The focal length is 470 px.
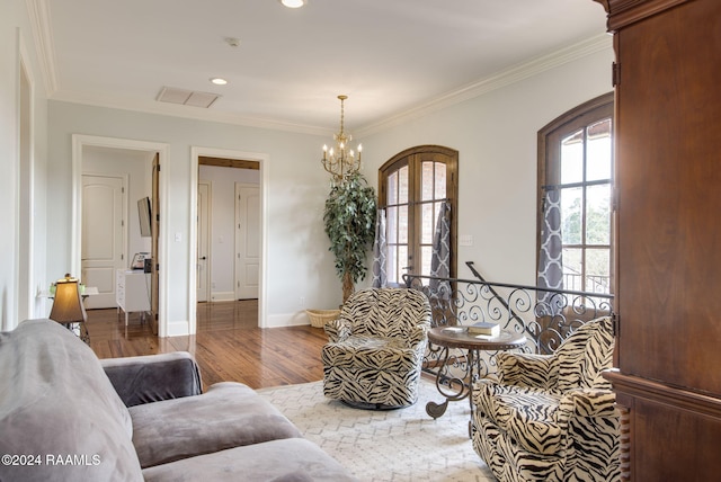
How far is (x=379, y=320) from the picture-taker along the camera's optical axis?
12.7ft

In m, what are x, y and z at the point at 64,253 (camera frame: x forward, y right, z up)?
(5.23, -3.26, -0.14)

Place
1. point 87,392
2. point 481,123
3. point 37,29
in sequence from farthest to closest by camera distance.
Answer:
1. point 481,123
2. point 37,29
3. point 87,392

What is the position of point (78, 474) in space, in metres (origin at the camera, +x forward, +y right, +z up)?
(0.87, -0.52, -0.43)

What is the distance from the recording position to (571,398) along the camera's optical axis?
195 cm

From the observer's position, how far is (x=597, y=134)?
379 cm

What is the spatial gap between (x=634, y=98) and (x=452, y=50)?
280 cm

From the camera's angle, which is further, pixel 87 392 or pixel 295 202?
pixel 295 202

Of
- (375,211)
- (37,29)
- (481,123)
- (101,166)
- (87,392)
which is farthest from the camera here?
(101,166)

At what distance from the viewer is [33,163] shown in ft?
12.0

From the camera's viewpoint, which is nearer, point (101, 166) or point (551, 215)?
point (551, 215)

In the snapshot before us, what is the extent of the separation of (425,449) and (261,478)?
157cm

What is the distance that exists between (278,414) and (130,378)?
77cm

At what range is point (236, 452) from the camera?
1.64m

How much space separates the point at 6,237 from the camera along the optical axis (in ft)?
8.25

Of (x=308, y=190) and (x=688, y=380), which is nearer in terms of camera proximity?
(x=688, y=380)

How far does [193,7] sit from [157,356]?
237 cm

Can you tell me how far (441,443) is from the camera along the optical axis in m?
2.84

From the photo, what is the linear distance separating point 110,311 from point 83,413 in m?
7.85

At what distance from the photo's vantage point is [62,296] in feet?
10.4

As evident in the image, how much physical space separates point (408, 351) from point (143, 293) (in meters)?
4.87

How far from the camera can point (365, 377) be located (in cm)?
333

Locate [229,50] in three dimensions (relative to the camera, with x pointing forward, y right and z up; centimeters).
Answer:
(404, -112, 162)
